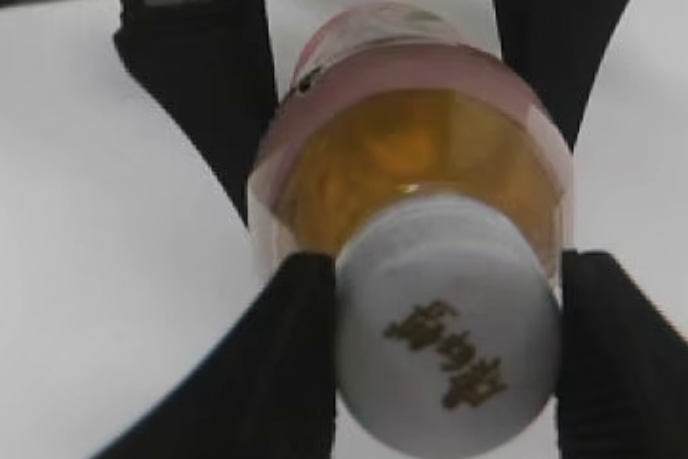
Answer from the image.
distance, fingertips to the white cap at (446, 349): 3 mm
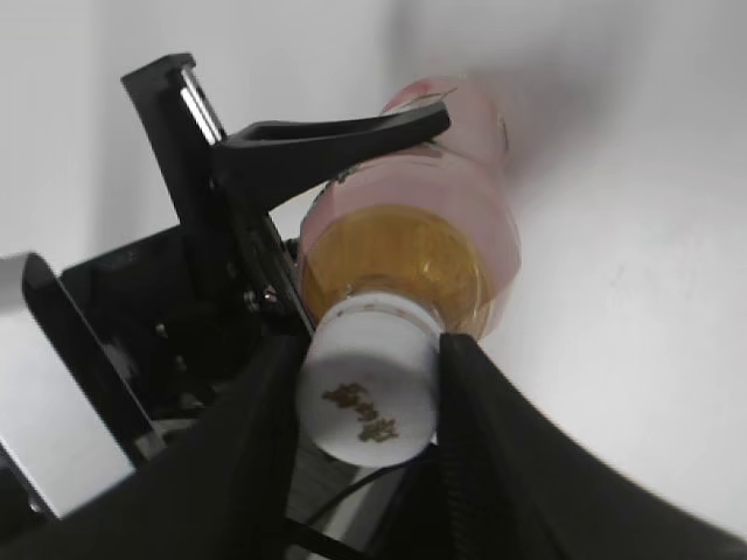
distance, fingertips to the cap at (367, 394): 5 mm
